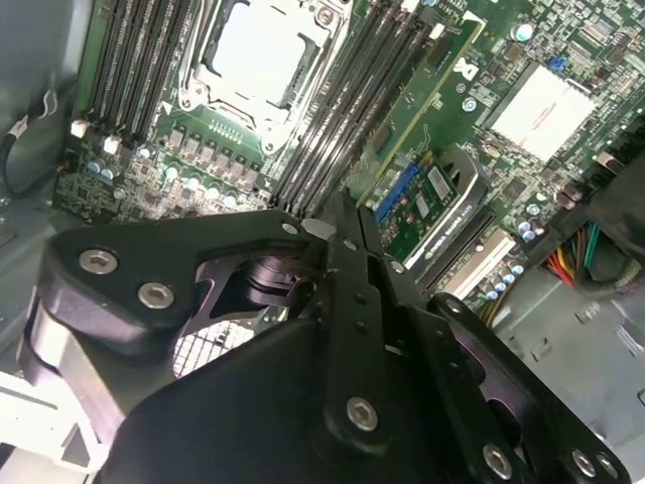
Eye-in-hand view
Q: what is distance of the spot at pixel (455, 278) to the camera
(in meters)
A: 0.299 meters
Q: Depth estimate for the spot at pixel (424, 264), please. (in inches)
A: 8.5 inches
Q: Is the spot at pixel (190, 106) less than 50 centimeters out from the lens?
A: Yes
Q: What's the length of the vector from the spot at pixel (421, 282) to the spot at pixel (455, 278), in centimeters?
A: 2.5 centimeters
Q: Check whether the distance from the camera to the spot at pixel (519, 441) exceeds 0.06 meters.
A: Yes
